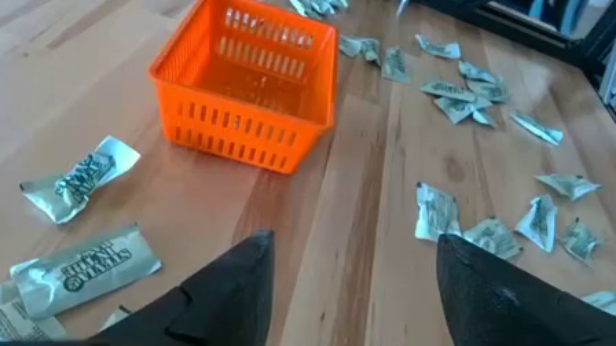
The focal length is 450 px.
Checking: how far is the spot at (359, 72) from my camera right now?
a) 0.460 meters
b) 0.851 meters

a

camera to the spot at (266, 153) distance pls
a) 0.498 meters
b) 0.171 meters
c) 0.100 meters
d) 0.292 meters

d

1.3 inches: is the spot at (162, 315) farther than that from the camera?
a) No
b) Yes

b

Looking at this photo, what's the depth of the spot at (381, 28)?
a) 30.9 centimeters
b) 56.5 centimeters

b

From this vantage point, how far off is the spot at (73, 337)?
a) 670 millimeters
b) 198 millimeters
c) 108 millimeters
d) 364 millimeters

b

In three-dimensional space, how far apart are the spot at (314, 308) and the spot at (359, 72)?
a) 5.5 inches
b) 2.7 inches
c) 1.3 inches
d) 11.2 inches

d

